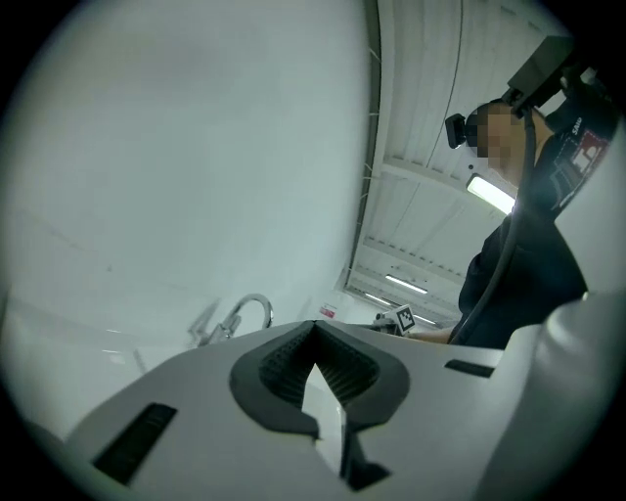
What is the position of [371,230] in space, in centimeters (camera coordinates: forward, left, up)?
(301.8, -121.7, 41.9)

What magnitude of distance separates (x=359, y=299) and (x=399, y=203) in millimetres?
5553

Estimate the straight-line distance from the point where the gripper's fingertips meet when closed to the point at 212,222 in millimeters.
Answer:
370

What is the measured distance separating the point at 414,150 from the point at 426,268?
252.6 centimetres

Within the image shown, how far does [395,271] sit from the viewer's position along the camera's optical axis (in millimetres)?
3991

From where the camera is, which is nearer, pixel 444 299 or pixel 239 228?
pixel 239 228

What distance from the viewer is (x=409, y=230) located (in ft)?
7.963

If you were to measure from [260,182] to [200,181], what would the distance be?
0.641ft

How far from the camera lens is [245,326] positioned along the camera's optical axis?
0.629 meters

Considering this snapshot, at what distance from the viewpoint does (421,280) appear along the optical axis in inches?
143.72

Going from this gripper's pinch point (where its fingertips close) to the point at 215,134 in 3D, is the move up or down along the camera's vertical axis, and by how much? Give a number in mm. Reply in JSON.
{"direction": "up", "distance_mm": 310}

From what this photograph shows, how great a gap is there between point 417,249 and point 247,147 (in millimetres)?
3331

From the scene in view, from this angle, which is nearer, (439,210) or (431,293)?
(439,210)

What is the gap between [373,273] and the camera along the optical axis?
15.896ft

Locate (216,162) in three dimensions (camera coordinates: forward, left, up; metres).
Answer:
(0.279, 0.226, 0.203)

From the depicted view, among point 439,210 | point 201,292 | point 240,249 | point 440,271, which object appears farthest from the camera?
point 440,271

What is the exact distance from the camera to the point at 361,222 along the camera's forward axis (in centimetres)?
265.6

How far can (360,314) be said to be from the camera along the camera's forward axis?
623.3cm

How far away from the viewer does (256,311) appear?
68.7 centimetres

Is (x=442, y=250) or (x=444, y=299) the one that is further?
(x=444, y=299)

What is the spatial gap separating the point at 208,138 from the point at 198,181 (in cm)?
9.8

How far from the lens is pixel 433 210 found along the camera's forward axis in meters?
1.802

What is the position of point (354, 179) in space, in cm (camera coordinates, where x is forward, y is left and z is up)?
(146.3, -43.3, 75.3)

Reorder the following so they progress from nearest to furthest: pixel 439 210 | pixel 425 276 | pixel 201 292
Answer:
1. pixel 201 292
2. pixel 439 210
3. pixel 425 276

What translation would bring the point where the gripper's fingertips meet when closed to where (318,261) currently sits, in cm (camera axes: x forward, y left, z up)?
(125.2, -3.4, -5.4)

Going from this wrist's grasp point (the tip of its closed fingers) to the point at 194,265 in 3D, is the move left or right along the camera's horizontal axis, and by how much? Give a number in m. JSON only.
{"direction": "left", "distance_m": 0.316}

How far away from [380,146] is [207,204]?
170.0cm
